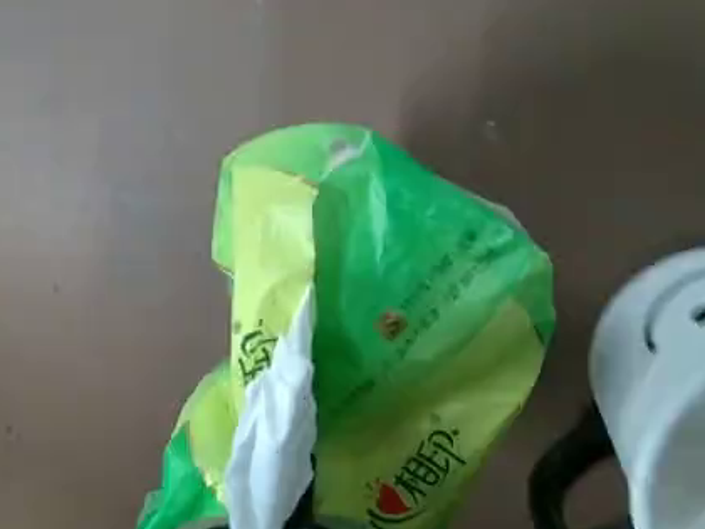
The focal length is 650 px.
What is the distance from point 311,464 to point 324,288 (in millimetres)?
36

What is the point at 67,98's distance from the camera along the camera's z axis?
0.256m

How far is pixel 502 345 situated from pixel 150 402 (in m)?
0.195

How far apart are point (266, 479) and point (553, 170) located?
0.164 meters

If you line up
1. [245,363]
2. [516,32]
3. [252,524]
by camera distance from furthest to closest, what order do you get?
[516,32] > [245,363] > [252,524]

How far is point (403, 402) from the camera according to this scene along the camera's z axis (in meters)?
0.146

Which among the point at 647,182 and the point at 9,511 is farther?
the point at 9,511

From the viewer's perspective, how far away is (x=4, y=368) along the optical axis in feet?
0.975

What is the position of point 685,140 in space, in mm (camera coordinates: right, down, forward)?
(114, -43, 228)

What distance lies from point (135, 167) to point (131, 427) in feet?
0.397

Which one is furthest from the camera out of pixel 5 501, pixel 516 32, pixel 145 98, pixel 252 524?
pixel 5 501

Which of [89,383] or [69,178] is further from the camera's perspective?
[89,383]

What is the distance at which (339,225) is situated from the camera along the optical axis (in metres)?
0.142

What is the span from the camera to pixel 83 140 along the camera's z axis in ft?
0.852

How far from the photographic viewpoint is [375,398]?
0.473 ft

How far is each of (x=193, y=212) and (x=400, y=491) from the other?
155mm

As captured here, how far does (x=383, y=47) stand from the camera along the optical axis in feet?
0.766

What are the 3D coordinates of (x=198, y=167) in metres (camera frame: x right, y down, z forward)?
(-0.061, -0.039, 0.256)

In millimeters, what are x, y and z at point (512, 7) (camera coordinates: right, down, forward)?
(55, -88, 224)

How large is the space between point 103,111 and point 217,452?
0.167m

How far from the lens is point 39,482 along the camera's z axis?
0.313m

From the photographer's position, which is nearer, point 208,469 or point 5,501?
point 208,469

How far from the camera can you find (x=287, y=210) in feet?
0.468
